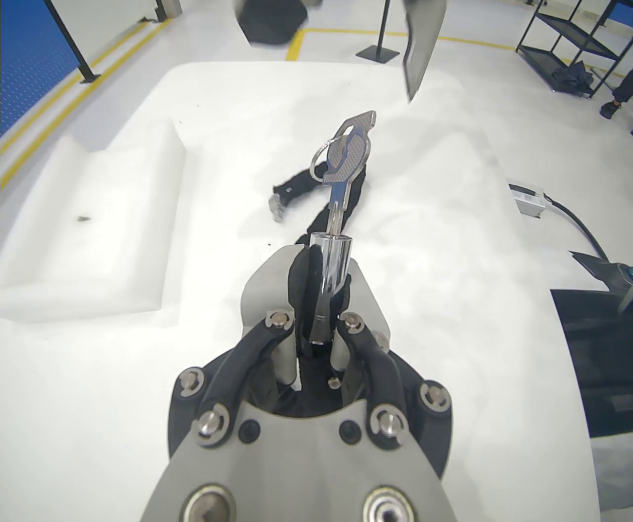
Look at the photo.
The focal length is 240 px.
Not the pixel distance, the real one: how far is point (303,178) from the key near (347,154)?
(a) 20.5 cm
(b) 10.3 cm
a
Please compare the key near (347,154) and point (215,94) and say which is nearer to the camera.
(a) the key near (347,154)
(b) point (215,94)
a
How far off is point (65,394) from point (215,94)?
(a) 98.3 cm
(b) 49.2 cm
b
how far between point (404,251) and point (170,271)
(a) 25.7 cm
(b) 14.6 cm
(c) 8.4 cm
a
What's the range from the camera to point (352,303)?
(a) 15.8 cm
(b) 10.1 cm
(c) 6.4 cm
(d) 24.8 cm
b
